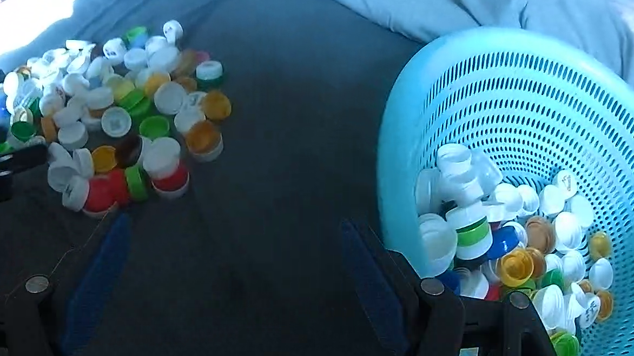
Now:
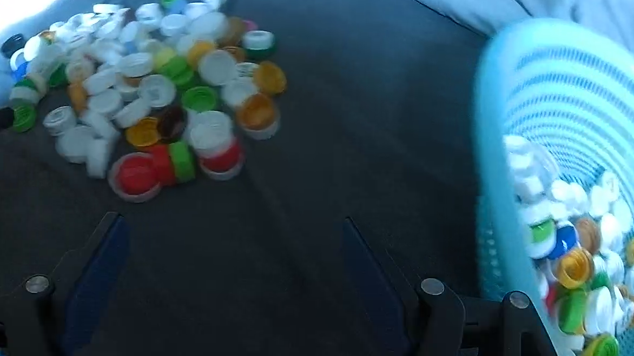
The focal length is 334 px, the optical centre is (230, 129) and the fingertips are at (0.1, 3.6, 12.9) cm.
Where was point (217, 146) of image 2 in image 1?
[166, 169]
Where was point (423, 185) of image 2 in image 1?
[355, 196]
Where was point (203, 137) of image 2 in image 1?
[154, 161]
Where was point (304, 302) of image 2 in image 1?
[240, 305]
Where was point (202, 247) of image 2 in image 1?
[152, 256]
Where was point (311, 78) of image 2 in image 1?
[257, 102]
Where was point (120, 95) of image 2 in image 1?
[86, 126]
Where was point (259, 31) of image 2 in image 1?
[211, 62]
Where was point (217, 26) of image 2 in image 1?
[171, 59]
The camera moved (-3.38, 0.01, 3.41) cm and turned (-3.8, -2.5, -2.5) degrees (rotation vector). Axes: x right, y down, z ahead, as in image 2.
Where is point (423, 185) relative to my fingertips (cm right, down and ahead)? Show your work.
In image 1: (355, 196)
Lens distortion: too large to triangulate
Depth ~ 22.5 cm
Right of the camera ~ 14.9 cm
Down from the camera ~ 4.3 cm
From the fingertips = (right, down, depth) - fingertips = (14.9, 4.3, 22.5) - (0.1, 3.6, 12.9) = (14.8, 0.7, 9.6) cm
Would closing now pinch that exact spot? no
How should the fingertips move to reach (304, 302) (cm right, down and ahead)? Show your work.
In image 1: (240, 305)
Lens distortion: too large to triangulate
Depth ~ 18.1 cm
Right of the camera ~ 4.5 cm
Down from the camera ~ 10.6 cm
From the fingertips = (right, down, depth) - fingertips = (4.5, 10.6, 18.1) - (0.1, 3.6, 12.9) = (4.4, 7.0, 5.2) cm
Would closing now pinch that exact spot? no
